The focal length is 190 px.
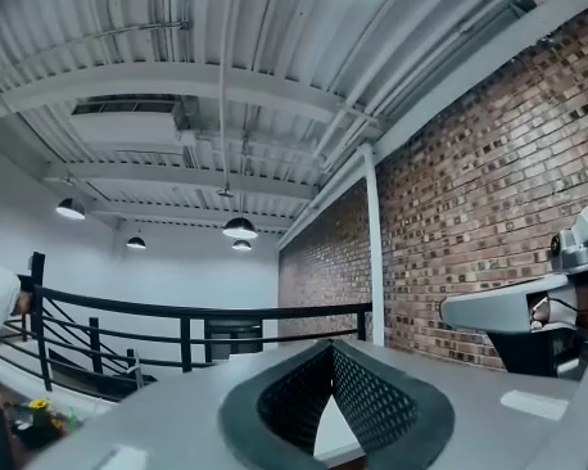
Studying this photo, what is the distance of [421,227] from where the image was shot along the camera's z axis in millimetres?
1227

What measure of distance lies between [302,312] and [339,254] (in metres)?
1.229

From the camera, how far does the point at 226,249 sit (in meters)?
6.472

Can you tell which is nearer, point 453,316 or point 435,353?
point 453,316

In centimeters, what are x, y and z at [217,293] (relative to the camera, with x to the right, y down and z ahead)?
(-250.3, 184.7, 606.5)

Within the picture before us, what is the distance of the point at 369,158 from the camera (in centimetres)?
172.3

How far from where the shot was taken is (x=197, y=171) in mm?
3130

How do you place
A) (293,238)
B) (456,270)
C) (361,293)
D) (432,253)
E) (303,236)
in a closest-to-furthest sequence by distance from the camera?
1. (456,270)
2. (432,253)
3. (361,293)
4. (303,236)
5. (293,238)

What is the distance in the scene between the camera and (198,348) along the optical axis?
17.939ft

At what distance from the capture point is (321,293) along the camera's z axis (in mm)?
2993

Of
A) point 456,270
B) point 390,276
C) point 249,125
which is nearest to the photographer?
point 456,270

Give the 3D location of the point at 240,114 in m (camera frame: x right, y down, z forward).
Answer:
(-0.656, -1.393, 2.098)

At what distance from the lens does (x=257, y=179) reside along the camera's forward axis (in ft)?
11.106

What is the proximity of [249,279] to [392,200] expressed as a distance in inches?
226.06

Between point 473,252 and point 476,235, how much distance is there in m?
0.101

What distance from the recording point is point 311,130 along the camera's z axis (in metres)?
2.275

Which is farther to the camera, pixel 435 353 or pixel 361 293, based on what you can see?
pixel 361 293

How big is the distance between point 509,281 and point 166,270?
7291 mm

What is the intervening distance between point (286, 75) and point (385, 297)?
226.3 cm

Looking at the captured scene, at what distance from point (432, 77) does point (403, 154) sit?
2.802 feet

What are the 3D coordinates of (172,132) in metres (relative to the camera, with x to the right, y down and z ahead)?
(-1.340, -1.096, 1.878)

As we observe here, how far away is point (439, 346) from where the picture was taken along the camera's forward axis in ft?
3.025

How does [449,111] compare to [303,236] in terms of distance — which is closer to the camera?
[449,111]
